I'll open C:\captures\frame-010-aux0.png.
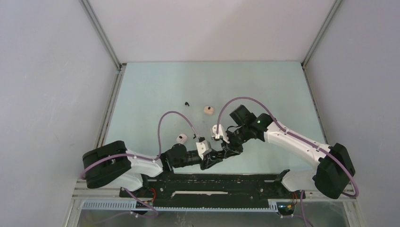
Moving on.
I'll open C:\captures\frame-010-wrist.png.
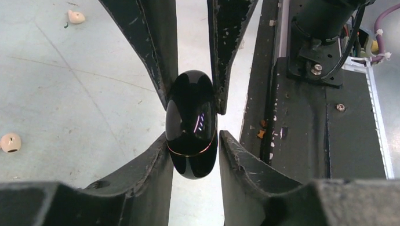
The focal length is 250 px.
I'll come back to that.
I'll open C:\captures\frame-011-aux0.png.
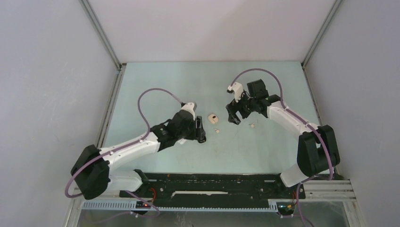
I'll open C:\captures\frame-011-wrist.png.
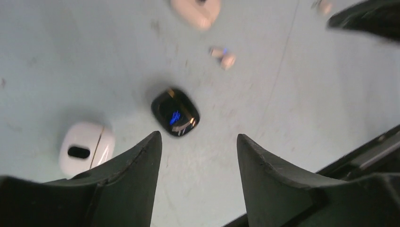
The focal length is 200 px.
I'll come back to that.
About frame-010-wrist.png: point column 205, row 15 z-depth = 14 inches.
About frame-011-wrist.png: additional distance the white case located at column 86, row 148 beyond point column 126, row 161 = 4 inches.
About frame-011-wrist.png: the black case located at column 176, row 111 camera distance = 9 inches.
